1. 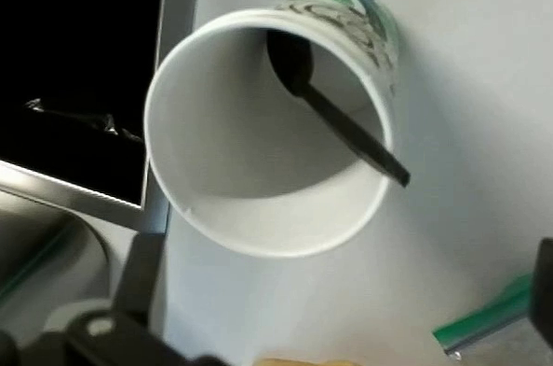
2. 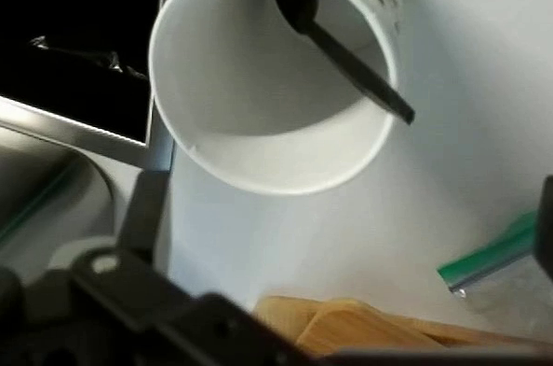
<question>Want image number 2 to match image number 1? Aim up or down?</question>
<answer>Up.</answer>
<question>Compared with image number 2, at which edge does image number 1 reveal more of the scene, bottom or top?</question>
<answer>Top.</answer>
